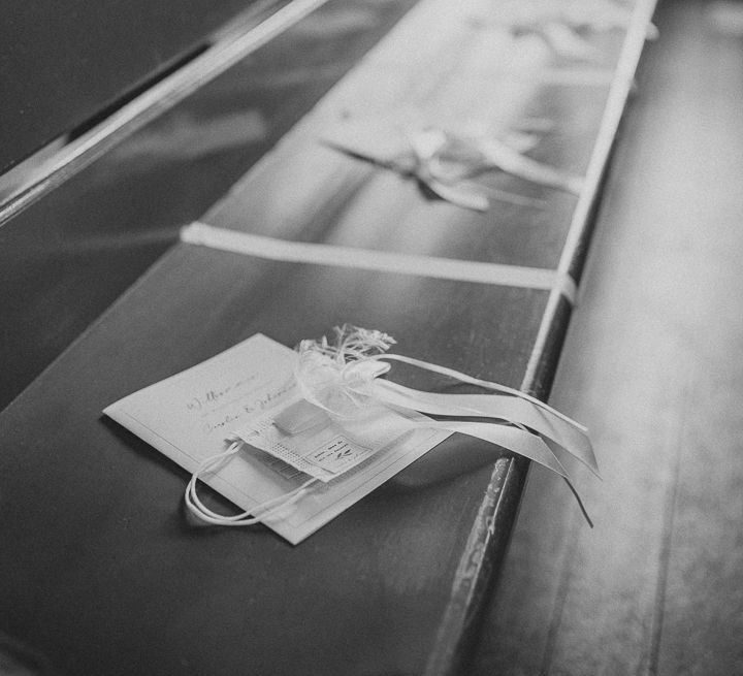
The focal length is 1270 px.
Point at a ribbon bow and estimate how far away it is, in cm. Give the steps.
Pixel: (462, 413)
Edges: (299, 355), (592, 452)
Size in the image = sqrt((592 - 299)^2 + (452 - 355)^2) = 309 px
Physical size ≈ 22.8 cm
Depth = focal length * physical size / size in the image = 1270 * 22.8 / 309 = 93.7 cm
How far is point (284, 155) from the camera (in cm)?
142.4
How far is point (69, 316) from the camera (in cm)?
105.8
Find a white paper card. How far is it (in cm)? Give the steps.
Pixel: (256, 398)
Edges: (110, 405), (395, 473)
Size in the image = sqrt((395 - 110)^2 + (473 - 405)^2) = 293 px
Physical size ≈ 21.3 cm
Depth = focal length * physical size / size in the image = 1270 * 21.3 / 293 = 92.3 cm
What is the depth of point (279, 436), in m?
0.91
